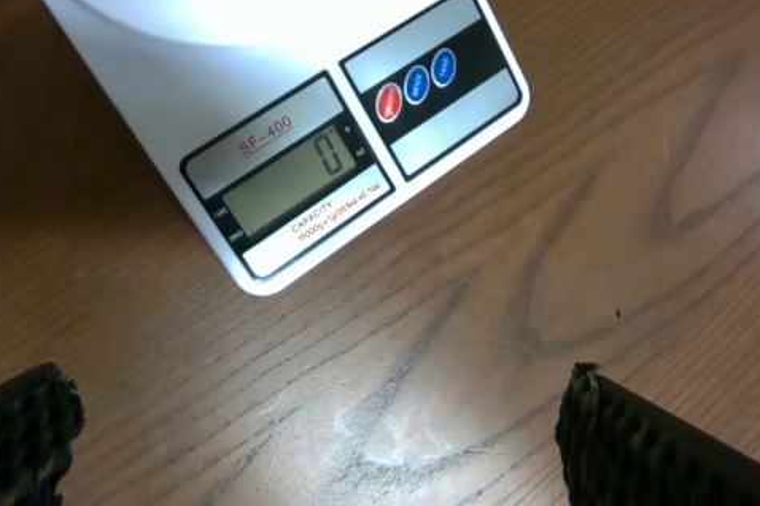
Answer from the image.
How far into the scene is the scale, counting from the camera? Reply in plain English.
Around 7.8 in.
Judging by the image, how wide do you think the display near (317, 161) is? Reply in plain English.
It measures about 0.7 in.
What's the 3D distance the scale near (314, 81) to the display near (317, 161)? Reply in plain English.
roughly 1.2 in
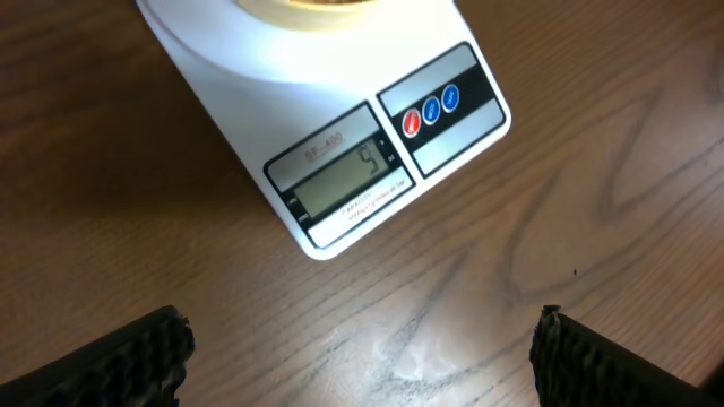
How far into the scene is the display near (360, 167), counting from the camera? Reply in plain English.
Around 8.0 in.
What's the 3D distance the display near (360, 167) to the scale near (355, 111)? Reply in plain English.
roughly 1.2 in
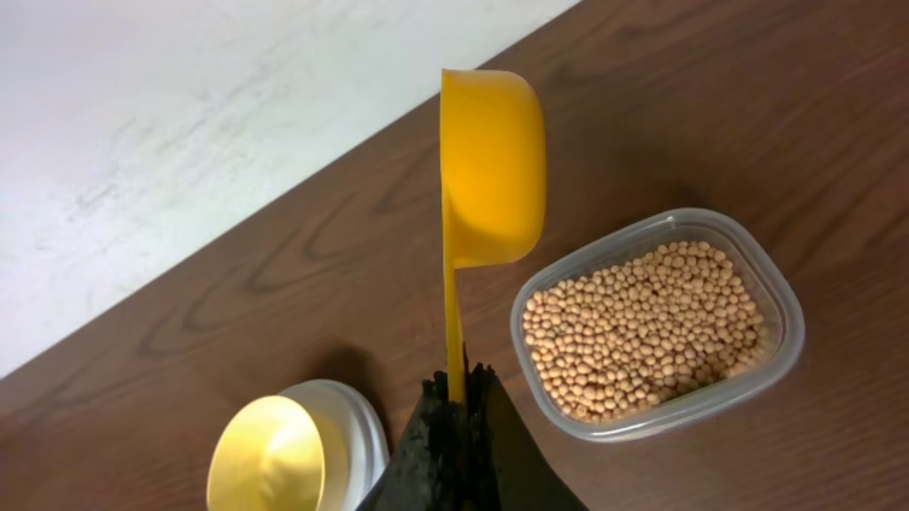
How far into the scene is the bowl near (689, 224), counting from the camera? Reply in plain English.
Around 11.7 in.
